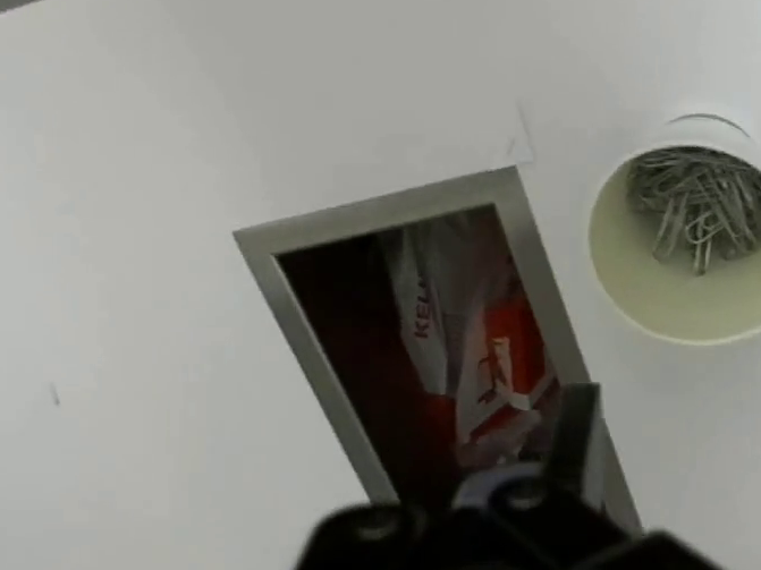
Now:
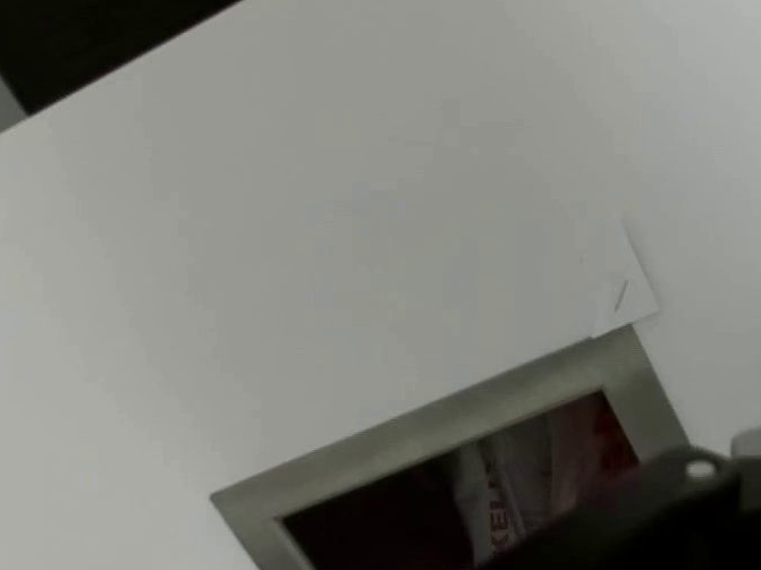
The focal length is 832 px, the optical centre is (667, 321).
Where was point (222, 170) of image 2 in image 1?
[270, 22]
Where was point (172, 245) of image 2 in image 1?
[231, 64]
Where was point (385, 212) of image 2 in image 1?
[370, 67]
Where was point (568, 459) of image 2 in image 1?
[469, 248]
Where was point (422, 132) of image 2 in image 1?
[400, 20]
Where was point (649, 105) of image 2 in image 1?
[542, 29]
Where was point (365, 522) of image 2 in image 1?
[332, 267]
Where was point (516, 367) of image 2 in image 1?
[441, 181]
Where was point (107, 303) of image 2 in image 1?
[182, 94]
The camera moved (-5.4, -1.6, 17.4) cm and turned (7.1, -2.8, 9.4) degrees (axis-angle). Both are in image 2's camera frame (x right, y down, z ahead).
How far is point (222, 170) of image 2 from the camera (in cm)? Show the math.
Same point in image 1: (270, 22)
Lens distortion: small
Without the rotation = (270, 22) rotated by (-7.1, 2.8, -9.4) degrees = (297, 200)
Shift in x = 297 - 222 = 75 px
Pixels from centre = 297 - 667 = -370 px
Depth = (focal length * move right - pixels from centre * move ahead) / shift = (832 * (-5.4) - (-370) * 17.4) / 75 = (-4492.8 - (-6438)) / 75 = 1945.2 / 75 = 25.9 cm
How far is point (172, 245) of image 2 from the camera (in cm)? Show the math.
Same point in image 1: (231, 64)
Lens distortion: small
Without the rotation = (231, 64) rotated by (-7.1, 2.8, -9.4) degrees = (265, 245)
Shift in x = 265 - 172 = 93 px
Pixels from centre = 265 - 667 = -402 px
Depth = (focal length * move right - pixels from centre * move ahead) / shift = (832 * (-5.4) - (-402) * 17.4) / 93 = (-4492.8 - (-6994.8)) / 93 = 2502 / 93 = 26.9 cm
